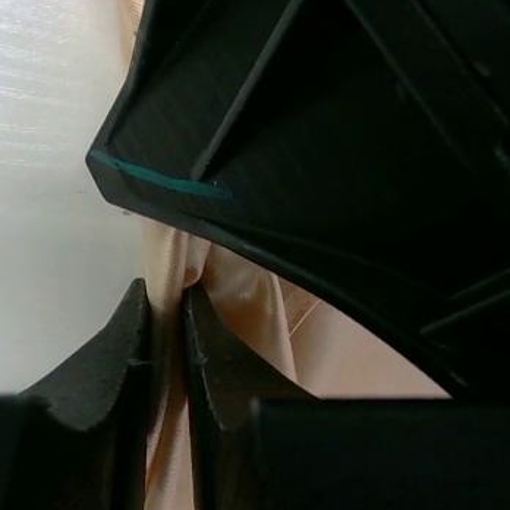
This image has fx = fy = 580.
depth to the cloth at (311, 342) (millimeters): 171
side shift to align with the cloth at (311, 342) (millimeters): right 43
